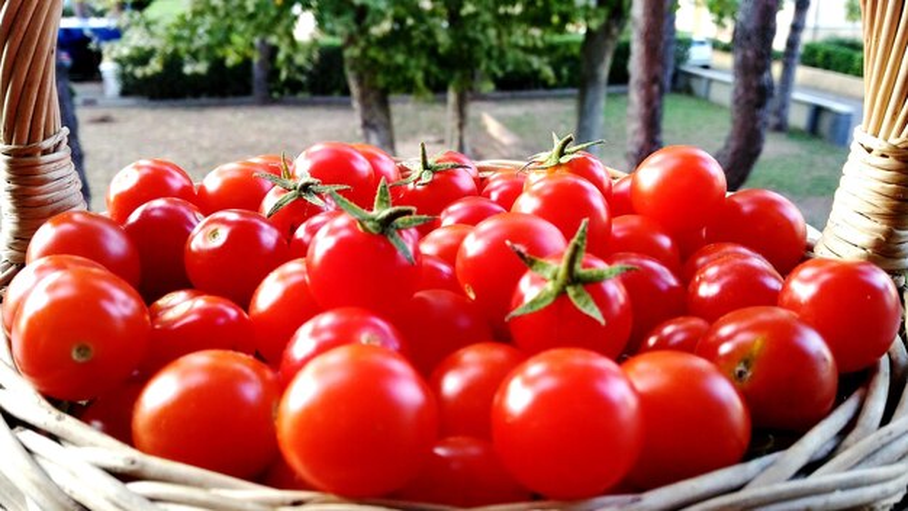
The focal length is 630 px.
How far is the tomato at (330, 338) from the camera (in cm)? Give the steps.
Opposite edges: (278, 369), (401, 336)
True size ~ 2.7 cm
Apparent size = sqrt((401 - 278)**2 + (369 - 336)**2) = 127 px
Distance = focal length * true size / apparent size = 630 * 2.7 / 127 = 13.4 cm
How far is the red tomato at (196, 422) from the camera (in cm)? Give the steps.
Opposite edges: (132, 414), (276, 414)
True size ~ 2.9 cm
Apparent size = 276 - 132 = 144 px
Distance = focal length * true size / apparent size = 630 * 2.9 / 144 = 12.7 cm
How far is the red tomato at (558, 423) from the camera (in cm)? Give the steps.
Opposite edges: (491, 422), (643, 422)
True size ~ 2.7 cm
Apparent size = 643 - 491 = 152 px
Distance = focal length * true size / apparent size = 630 * 2.7 / 152 = 11.2 cm
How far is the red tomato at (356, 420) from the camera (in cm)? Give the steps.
Opposite edges: (276, 420), (438, 420)
True size ~ 2.8 cm
Apparent size = 438 - 276 = 162 px
Distance = focal length * true size / apparent size = 630 * 2.8 / 162 = 10.9 cm
